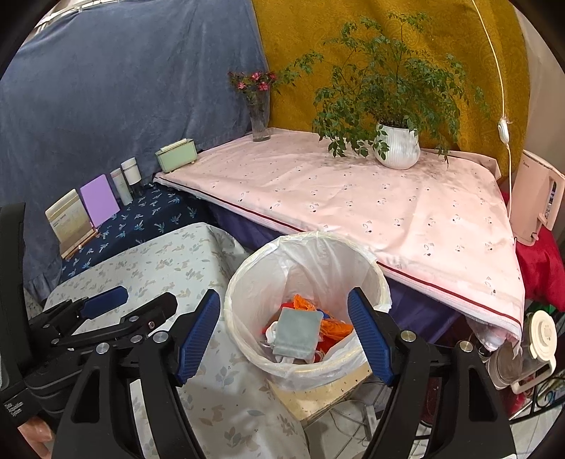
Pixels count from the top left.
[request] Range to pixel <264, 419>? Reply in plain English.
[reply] About 7.5 inches.
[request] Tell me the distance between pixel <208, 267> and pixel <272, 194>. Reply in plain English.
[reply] Looks like 9.1 inches.
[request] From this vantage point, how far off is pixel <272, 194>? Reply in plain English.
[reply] Close to 20.7 inches.
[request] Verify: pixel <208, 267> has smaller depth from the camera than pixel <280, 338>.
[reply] no
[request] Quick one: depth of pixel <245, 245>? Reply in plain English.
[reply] Roughly 36.7 inches.
